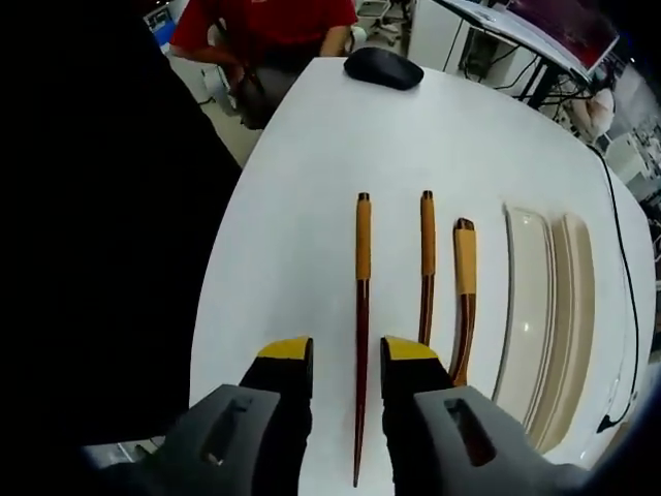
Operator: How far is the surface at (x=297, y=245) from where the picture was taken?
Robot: roughly 14.9 centimeters
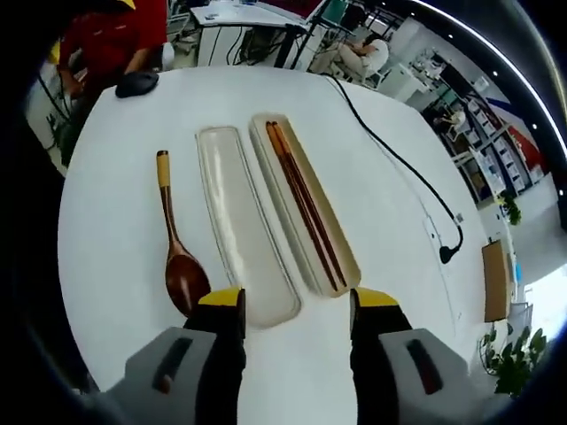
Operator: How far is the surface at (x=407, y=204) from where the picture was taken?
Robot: roughly 30.1 centimeters
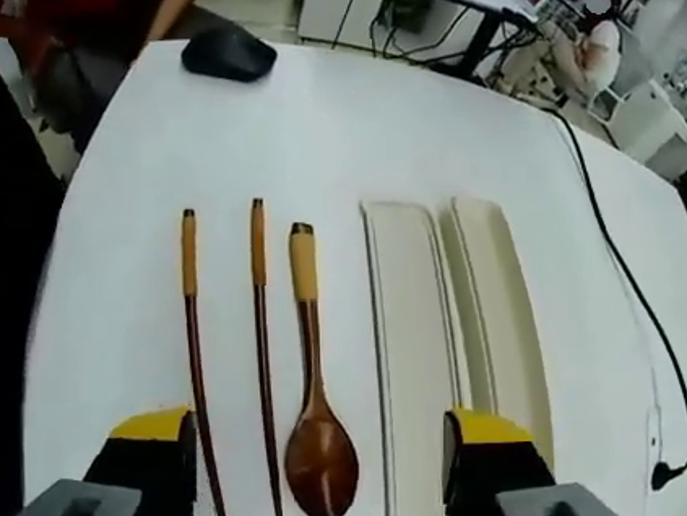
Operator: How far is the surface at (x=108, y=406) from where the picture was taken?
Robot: roughly 15.0 centimeters
